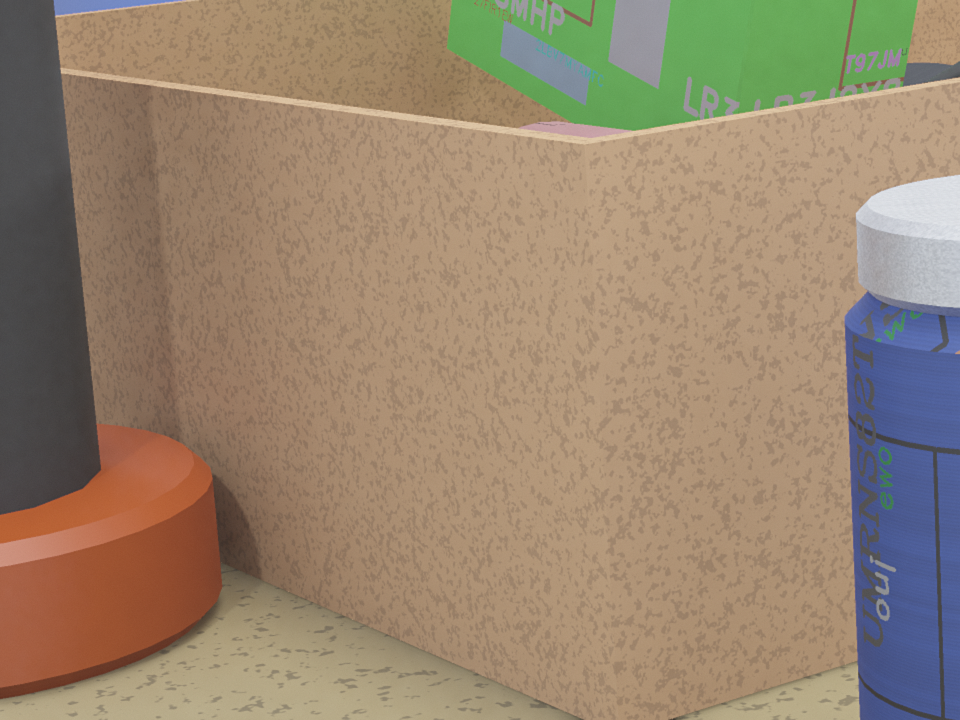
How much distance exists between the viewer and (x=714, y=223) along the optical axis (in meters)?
0.538

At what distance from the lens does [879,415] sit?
44.9 cm

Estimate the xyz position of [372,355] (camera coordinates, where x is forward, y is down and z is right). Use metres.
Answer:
(0.599, -0.001, -0.024)

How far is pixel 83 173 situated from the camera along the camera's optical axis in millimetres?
708

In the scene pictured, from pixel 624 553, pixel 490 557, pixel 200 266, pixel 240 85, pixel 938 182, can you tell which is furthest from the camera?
pixel 240 85

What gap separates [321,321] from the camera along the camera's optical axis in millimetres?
616

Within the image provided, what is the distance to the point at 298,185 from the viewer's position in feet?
2.013

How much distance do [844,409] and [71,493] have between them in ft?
0.596

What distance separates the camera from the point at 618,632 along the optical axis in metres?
0.540

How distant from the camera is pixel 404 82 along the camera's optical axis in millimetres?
957

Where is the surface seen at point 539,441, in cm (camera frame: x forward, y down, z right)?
(54.9, 1.7, 1.2)

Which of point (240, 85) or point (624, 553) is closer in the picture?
point (624, 553)

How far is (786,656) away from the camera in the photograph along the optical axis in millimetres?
566

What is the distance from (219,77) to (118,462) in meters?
0.293

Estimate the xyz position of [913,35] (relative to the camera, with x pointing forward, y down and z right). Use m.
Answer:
(1.089, -0.131, 0.175)

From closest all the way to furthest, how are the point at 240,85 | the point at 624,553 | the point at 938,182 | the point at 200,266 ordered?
1. the point at 938,182
2. the point at 624,553
3. the point at 200,266
4. the point at 240,85

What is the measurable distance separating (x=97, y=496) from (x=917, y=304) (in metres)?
0.243

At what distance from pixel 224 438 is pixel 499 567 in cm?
12.0

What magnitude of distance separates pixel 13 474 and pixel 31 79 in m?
0.089

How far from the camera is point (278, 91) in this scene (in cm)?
93.0

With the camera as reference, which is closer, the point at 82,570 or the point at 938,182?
the point at 938,182

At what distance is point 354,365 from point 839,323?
0.371ft
